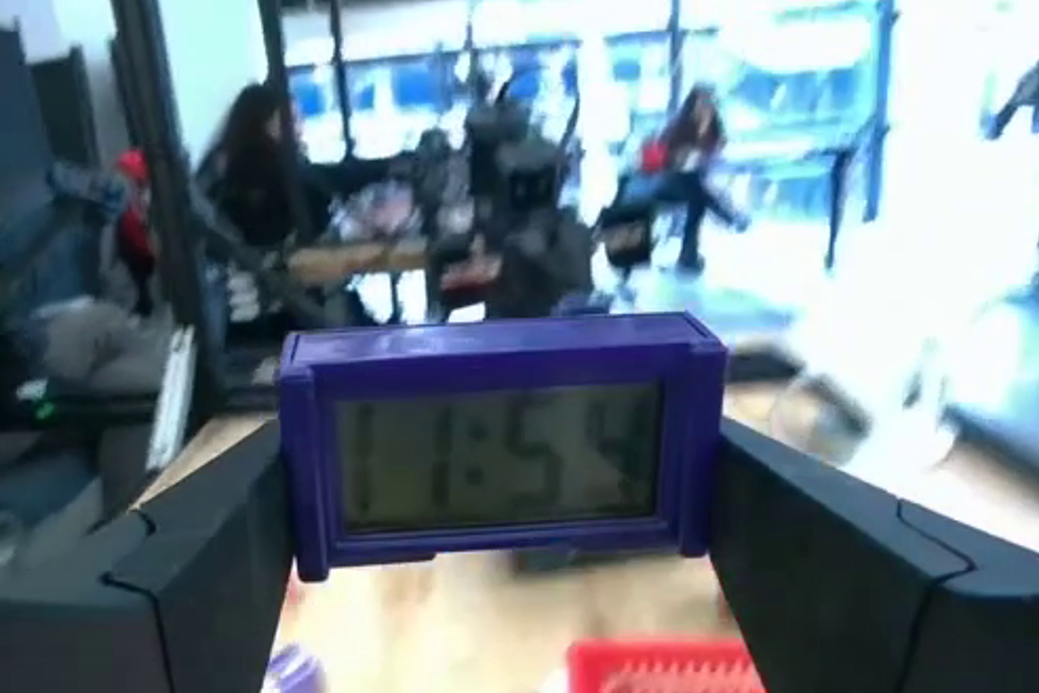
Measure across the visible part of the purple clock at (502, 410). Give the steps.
Real size ≈ 3.5 cm
Endpoints: (497, 320), (511, 547)
Size in pixels = sqrt((511 - 497)^2 + (547 - 320)^2) = 227 px
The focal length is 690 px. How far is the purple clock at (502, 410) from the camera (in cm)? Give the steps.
Depth = focal length * real size / size in pixels = 690 * 3.5 / 227 = 10.6 cm
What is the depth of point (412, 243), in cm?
177.8
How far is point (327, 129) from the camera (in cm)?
379.6
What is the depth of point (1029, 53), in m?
3.388
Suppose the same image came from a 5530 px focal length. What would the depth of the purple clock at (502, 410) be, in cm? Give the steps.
Depth = focal length * real size / size in pixels = 5530 * 3.5 / 227 = 85.3 cm
